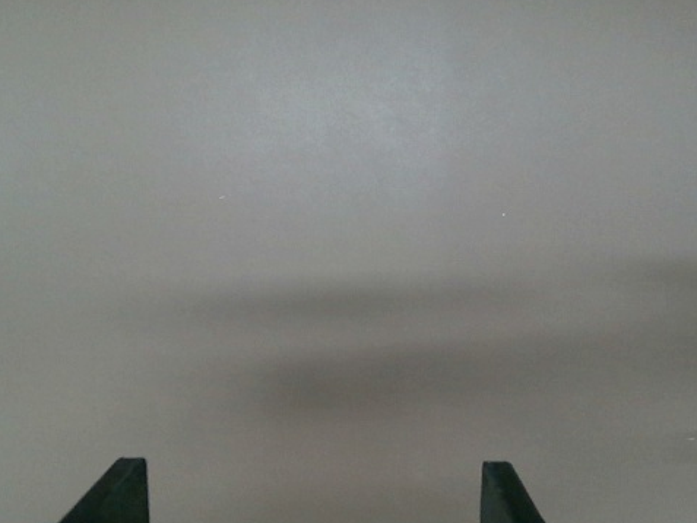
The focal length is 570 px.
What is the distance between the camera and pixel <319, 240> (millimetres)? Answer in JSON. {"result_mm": 557}
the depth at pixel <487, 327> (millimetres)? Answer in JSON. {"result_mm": 567}
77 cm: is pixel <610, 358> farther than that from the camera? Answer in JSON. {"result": false}
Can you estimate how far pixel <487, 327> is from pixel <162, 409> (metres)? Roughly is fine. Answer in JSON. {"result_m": 0.34}
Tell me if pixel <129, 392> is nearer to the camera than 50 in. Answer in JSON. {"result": true}
